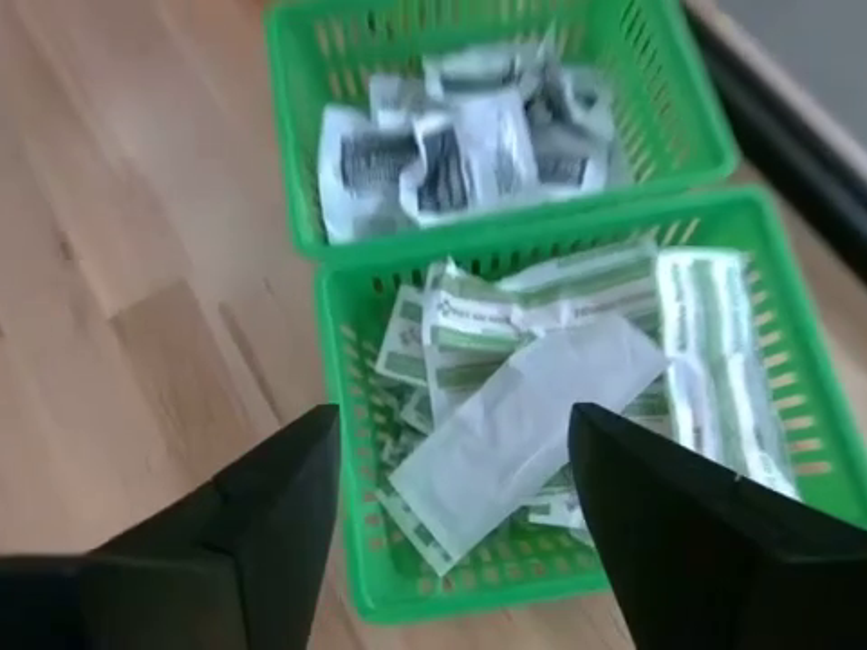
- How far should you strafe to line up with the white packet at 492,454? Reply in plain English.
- Maybe 1.6 centimeters to the right.
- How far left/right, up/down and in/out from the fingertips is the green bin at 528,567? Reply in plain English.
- 2.5 centimeters to the right, 7.1 centimeters down and 3.9 centimeters forward to reach the green bin at 528,567.
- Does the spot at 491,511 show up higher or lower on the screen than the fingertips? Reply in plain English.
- The spot at 491,511 is lower in the picture.
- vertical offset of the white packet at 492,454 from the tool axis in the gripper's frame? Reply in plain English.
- The TCP, moving up or down in the gripper's own frame to center on the white packet at 492,454, needs to go 4.6 centimeters down.
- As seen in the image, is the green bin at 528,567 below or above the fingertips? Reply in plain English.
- The green bin at 528,567 appears below the fingertips in the image.
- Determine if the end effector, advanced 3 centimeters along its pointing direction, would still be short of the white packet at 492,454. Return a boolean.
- True
